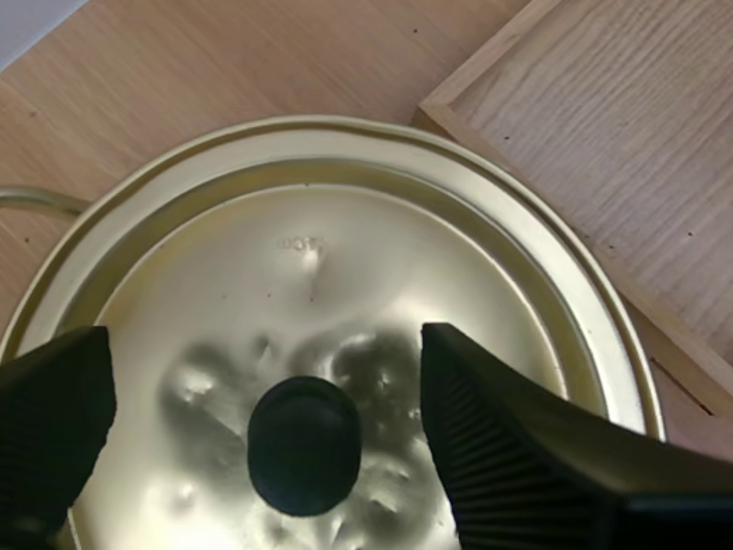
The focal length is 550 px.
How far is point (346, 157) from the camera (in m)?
0.152
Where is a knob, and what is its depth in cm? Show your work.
Pixel: (302, 445)
Edge pixels: (304, 377), (304, 517)
Apparent size = 517 − 377 = 140 px
Actual size ≈ 2.7 cm
Distance = focal length × actual size ÷ apparent size = 550 × 2.7 ÷ 140 = 10.6 cm
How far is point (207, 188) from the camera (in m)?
0.152
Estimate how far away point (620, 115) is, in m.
0.220
